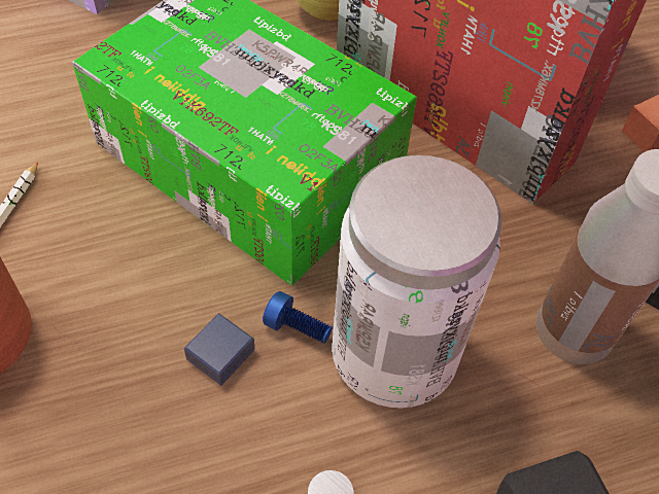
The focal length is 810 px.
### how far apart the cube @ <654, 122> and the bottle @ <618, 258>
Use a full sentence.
As the crow flies, the cube @ <654, 122> to the bottle @ <618, 258> is 8.1 inches.

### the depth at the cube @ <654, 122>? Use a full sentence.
The cube @ <654, 122> has a depth from the camera of 22.3 inches.

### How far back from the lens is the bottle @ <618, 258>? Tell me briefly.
Measured from the camera, the bottle @ <618, 258> is 15.9 inches away.

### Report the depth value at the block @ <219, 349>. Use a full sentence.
In this image, the depth of the block @ <219, 349> is roughly 18.4 inches.

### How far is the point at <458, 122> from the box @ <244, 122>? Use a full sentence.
Taking depth into account, the point at <458, 122> and the box @ <244, 122> are 6.3 inches apart.

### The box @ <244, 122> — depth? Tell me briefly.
The box @ <244, 122> lies at roughly 19.1 inches from the camera.

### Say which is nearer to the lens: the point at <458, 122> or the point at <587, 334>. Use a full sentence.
In the comparison between the point at <458, 122> and the point at <587, 334>, the closer to the camera is the point at <587, 334>.

